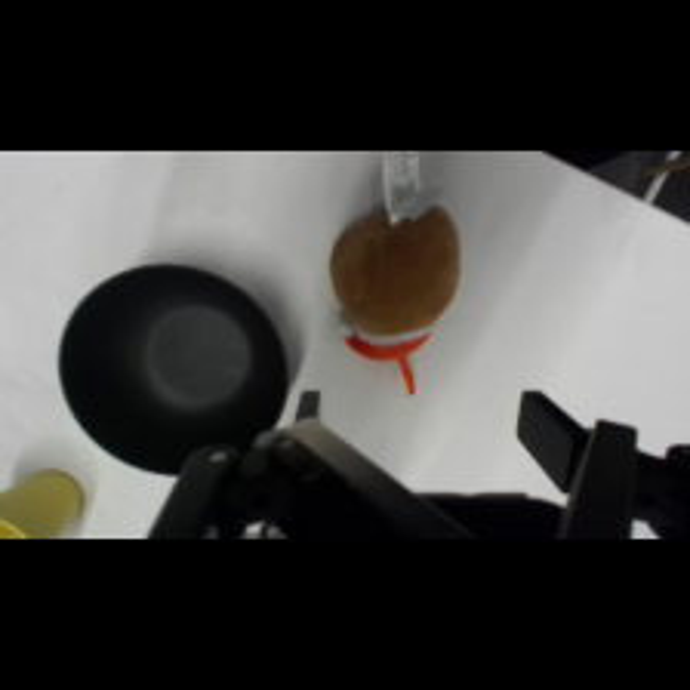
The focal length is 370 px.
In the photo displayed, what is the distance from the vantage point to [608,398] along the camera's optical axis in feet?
1.285

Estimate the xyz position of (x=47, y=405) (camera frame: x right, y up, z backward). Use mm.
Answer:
(-286, -53, -357)

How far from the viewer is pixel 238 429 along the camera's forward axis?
1.122 ft

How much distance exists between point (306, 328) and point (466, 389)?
173mm

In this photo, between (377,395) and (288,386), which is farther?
(377,395)

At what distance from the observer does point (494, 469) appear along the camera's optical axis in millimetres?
404

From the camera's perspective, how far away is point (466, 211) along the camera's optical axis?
13.15 inches

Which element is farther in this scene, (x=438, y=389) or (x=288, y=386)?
(x=438, y=389)

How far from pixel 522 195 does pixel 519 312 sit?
0.106m

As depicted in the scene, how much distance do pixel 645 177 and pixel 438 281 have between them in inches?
61.33

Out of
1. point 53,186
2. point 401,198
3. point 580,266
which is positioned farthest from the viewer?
point 580,266

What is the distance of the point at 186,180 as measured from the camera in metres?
0.314

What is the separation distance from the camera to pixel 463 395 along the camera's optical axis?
1.246ft

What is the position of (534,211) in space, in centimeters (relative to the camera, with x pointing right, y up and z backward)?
(17.0, 12.6, -33.8)

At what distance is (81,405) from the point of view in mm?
299

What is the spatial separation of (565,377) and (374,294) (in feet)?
0.785

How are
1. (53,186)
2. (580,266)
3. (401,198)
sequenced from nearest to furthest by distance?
(401,198) < (53,186) < (580,266)

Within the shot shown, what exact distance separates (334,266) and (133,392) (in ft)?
0.708

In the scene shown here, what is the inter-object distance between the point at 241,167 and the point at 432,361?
0.807 ft

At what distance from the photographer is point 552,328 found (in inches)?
14.46

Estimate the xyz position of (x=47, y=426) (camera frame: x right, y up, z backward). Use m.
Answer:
(-0.290, -0.075, -0.362)

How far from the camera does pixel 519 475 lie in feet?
1.338

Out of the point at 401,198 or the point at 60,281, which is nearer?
the point at 401,198
